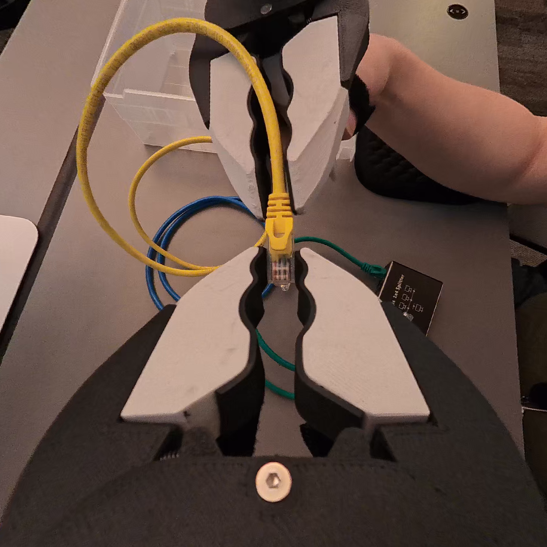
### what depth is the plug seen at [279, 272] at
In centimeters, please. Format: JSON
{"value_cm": 13.5}

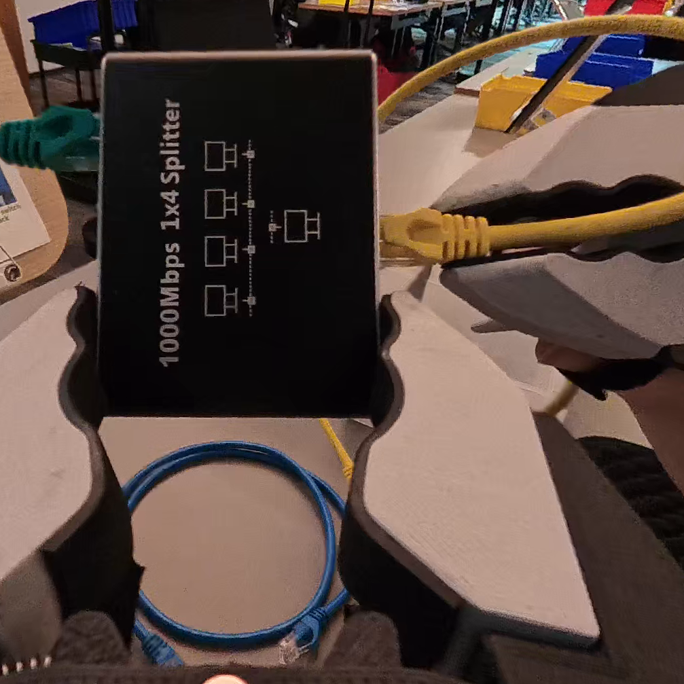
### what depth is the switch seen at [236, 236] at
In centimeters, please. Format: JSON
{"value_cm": 11.9}

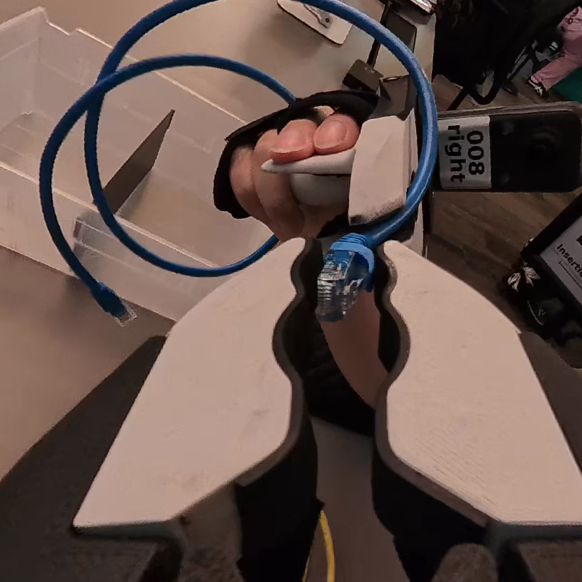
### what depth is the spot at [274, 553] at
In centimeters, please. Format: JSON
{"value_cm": 39.5}

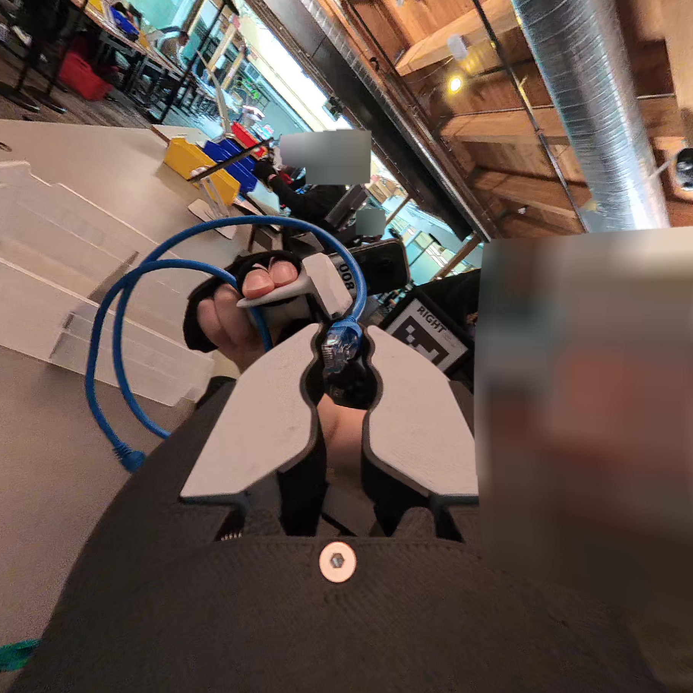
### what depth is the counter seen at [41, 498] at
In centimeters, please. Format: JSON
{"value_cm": 24.7}

